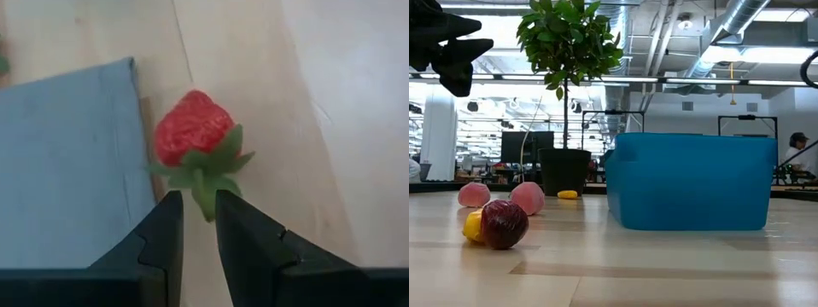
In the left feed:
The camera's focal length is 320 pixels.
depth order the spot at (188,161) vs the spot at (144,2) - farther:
spot at (144,2)
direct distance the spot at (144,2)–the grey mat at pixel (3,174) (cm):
11.3
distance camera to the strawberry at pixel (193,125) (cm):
10.5
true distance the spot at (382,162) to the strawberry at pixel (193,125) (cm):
7.2
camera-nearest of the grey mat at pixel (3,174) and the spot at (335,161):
spot at (335,161)
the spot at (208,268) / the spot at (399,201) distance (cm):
7.6
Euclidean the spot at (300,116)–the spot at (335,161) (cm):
2.1
